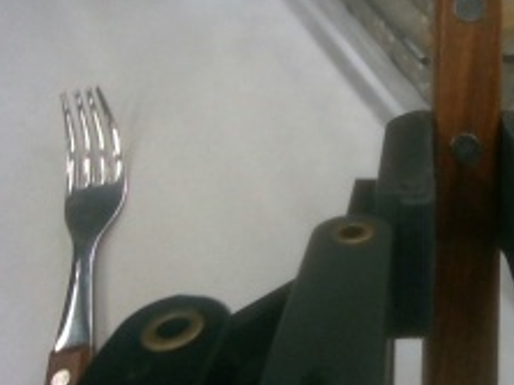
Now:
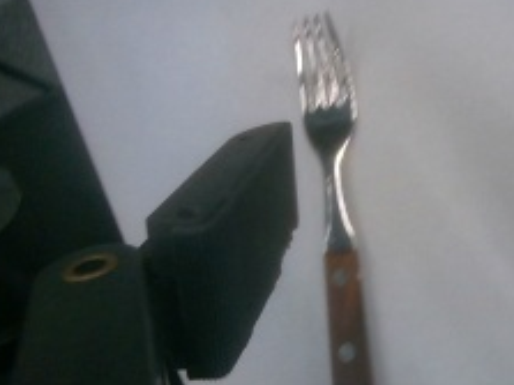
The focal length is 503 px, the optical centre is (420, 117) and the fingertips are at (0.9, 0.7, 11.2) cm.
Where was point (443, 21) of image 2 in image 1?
[232, 100]
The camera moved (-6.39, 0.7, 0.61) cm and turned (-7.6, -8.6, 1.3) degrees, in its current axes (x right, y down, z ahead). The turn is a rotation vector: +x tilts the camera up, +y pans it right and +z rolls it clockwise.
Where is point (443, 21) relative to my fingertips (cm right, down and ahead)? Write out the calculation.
Match in image 1: (232, 100)
Lens distortion: small
Corrected for the turn = (232, 100) rotated by (7.6, 8.6, -1.3) degrees = (311, 38)
Disparity in x = 311 - 443 = -132 px
Pixels from centre = 311 - 420 = -109 px
Depth = (focal length * move right - pixels from centre * move ahead) / disparity = (503 * (-6.39) - (-109) * 0.61) / (-132) = (-3214.17 - (-66.49)) / (-132) = -3147.68 / (-132) = 23.8 cm
Right of the camera = (x - centre x) * depth / focal length = (443 - 420) * 23.8 / 503 = 1.1 cm
Down from the camera = (y - centre y) * depth / focal length = (21 - 117) * 23.8 / 503 = -4.5 cm
From the fingertips = (right, down, depth) - fingertips = (1.1, -4.5, 23.8) - (0.9, 0.7, 11.2) = (0.2, -5.2, 12.6) cm
Between the fingers? no
